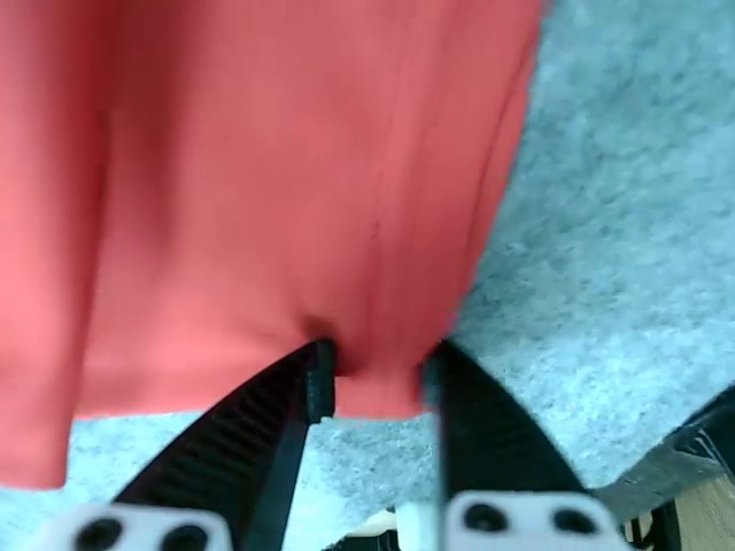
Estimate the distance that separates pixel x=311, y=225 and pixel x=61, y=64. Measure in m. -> 0.050m.
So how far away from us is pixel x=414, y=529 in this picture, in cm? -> 15.7cm.
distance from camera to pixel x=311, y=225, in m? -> 0.105m.
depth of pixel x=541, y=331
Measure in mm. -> 125mm.
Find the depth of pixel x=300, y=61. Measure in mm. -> 86mm.
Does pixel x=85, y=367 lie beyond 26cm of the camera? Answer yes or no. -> No.
